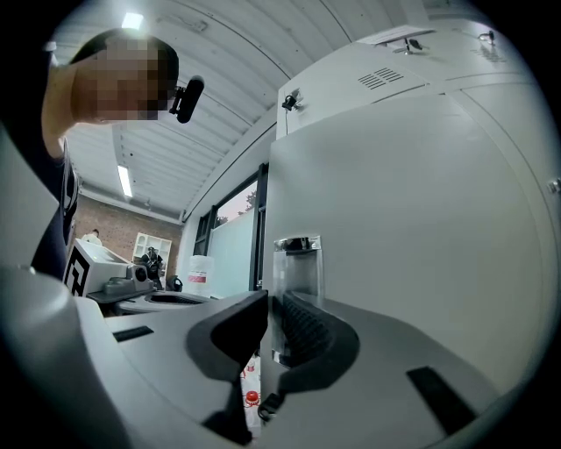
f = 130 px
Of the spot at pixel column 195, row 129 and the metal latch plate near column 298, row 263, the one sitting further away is the spot at pixel column 195, row 129.
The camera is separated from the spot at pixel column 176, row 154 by 1.71 m.
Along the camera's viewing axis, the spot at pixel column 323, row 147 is 0.12 m out.
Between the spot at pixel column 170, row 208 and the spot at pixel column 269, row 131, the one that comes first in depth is the spot at pixel column 269, row 131.
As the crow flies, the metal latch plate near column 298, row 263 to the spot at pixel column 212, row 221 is 2.92 m.
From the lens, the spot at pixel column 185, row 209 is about 3.34 m away.
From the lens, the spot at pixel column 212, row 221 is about 2.65 m away.
